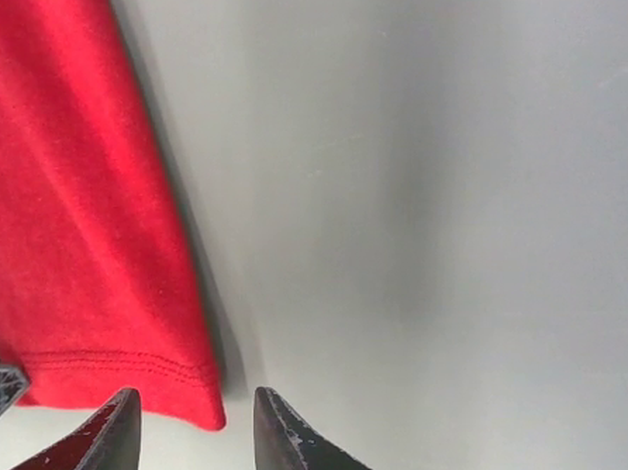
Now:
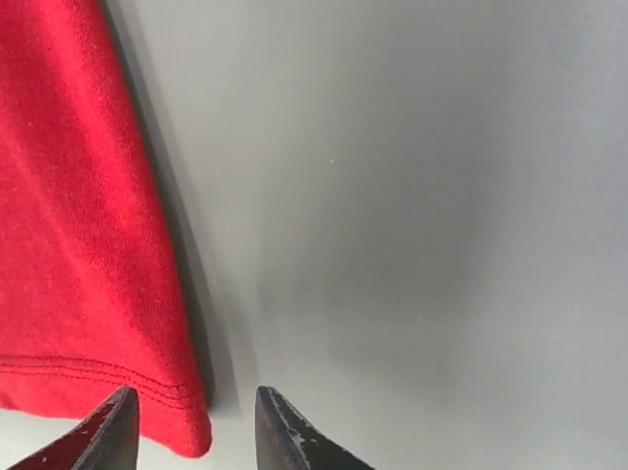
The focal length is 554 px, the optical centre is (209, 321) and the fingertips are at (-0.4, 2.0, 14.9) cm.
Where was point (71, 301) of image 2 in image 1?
[94, 298]
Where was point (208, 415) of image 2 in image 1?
[222, 398]
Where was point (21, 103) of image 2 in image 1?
[49, 123]
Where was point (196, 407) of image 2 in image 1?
[215, 385]
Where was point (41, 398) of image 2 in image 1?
[63, 392]
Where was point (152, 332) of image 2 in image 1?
[173, 320]
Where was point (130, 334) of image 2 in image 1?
[152, 323]
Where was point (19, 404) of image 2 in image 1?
[39, 400]
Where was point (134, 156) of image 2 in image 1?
[152, 168]
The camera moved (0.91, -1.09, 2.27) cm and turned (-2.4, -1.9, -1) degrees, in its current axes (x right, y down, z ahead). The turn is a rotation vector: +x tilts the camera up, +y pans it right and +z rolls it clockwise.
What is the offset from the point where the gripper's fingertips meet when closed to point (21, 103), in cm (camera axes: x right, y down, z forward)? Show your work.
Same point in image 1: (49, 123)
Lens distortion: small
Corrected for the turn = (49, 123) rotated by (2.4, 1.9, 1) degrees = (70, 96)
Shift in x = 70 - 21 = 49 px
Pixels from centre = 70 - 209 = -139 px
Depth = (focal length * move right - pixels from centre * move ahead) / shift = (554 * 0.91 - (-139) * 2.27) / 49 = (504.14 - (-315.53)) / 49 = 819.67 / 49 = 16.7 cm
Right of the camera = (x - centre x) * depth / focal length = (21 - 209) * 16.7 / 554 = -5.7 cm
Down from the camera = (y - centre y) * depth / focal length = (103 - 321) * 16.7 / 554 = -6.6 cm
From the fingertips = (right, down, depth) - fingertips = (-5.7, -6.6, 16.7) - (-0.4, 2.0, 14.9) = (-5.3, -8.6, 1.8) cm
If I closed now, would that point be between the fingertips? no
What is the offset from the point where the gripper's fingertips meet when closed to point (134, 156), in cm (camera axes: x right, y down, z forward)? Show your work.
Same point in image 1: (152, 168)
Lens distortion: small
Corrected for the turn = (152, 168) rotated by (2.4, 1.9, 1) degrees = (173, 142)
Shift in x = 173 - 134 = 39 px
Pixels from centre = 173 - 209 = -36 px
Depth = (focal length * move right - pixels from centre * move ahead) / shift = (554 * 0.91 - (-36) * 2.27) / 39 = (504.14 - (-81.72)) / 39 = 585.86 / 39 = 15.0 cm
Right of the camera = (x - centre x) * depth / focal length = (134 - 209) * 15.0 / 554 = -2.0 cm
Down from the camera = (y - centre y) * depth / focal length = (156 - 321) * 15.0 / 554 = -4.5 cm
From the fingertips = (right, down, depth) - fingertips = (-2.0, -4.5, 15.0) - (-0.4, 2.0, 14.9) = (-1.6, -6.5, 0.1) cm
If I closed now, would that point be between the fingertips? no
